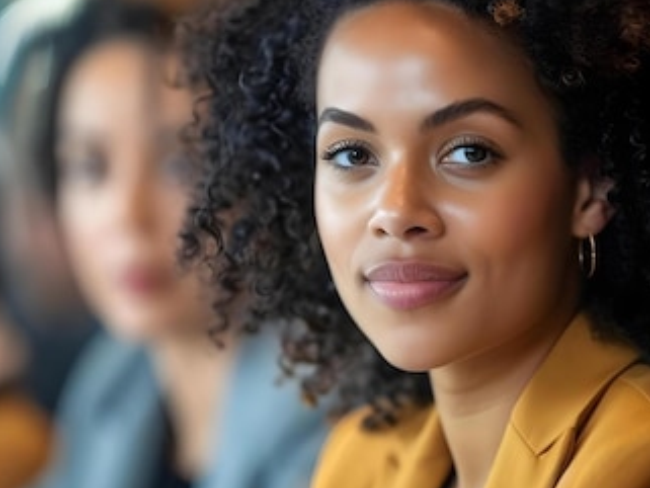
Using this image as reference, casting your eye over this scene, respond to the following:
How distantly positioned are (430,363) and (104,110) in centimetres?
129

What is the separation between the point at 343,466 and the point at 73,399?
1.43m

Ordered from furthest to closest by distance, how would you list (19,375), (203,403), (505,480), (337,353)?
(19,375) > (203,403) > (337,353) > (505,480)

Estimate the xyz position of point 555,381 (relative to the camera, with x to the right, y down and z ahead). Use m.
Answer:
(0.16, 0.10, 1.25)

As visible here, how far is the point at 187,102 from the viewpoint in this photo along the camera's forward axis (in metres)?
2.42

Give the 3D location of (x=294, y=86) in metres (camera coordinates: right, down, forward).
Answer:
(-0.02, -0.12, 1.39)

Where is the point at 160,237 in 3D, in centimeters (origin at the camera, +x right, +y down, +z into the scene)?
(-22, -1, 244)

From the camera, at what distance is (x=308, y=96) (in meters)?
1.37

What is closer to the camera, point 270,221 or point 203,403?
point 270,221

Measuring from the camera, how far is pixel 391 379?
4.81 feet

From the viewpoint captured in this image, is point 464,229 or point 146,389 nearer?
point 464,229

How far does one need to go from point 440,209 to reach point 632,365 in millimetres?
175

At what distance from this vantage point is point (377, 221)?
1.24 metres

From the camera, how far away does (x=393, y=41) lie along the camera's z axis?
49.6 inches

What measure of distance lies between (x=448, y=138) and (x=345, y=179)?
88mm

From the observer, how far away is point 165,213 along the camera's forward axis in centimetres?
244

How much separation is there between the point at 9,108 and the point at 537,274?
1.72m

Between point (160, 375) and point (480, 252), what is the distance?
132 centimetres

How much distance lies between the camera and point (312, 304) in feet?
4.79

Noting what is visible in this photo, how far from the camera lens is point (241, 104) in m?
1.41

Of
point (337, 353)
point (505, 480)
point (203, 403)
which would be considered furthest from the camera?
point (203, 403)

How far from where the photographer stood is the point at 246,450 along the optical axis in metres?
2.22

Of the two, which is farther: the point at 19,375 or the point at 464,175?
the point at 19,375
